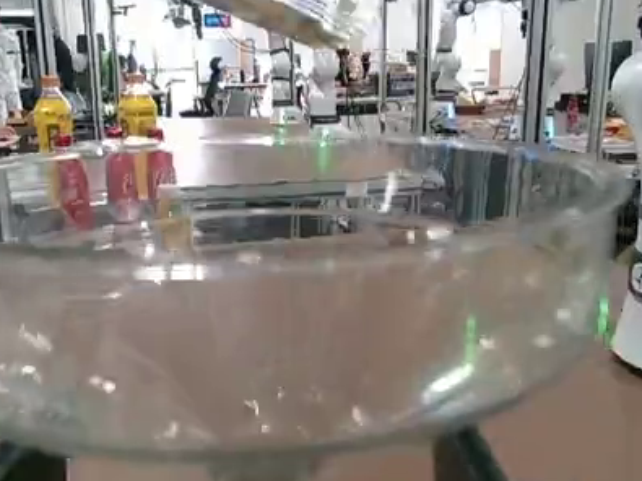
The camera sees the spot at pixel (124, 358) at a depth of 9 cm.
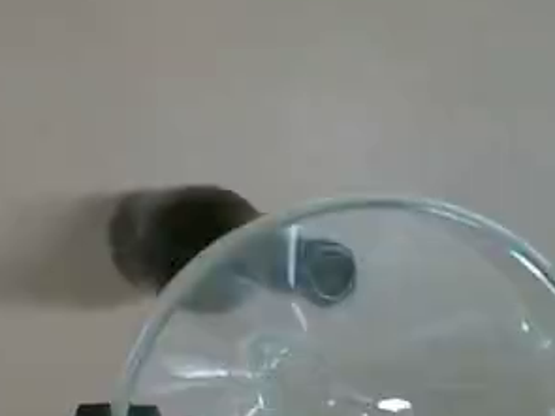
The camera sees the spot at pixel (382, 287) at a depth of 19 cm.
